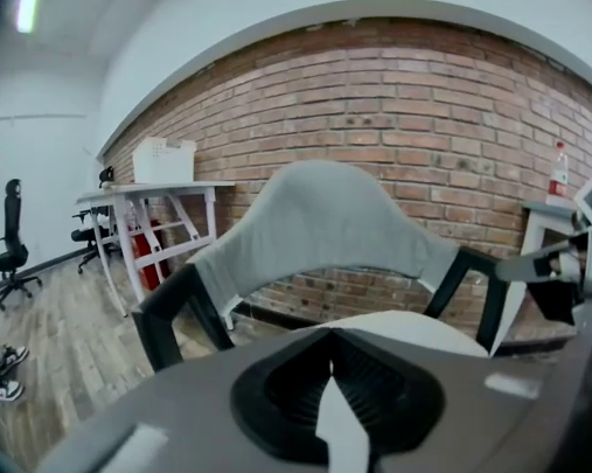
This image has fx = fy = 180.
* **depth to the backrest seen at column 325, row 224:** 414 mm
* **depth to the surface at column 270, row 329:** 921 mm
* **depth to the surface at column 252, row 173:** 770 mm
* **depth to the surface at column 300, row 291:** 809 mm
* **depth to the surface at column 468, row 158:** 394 mm
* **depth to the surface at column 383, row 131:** 507 mm
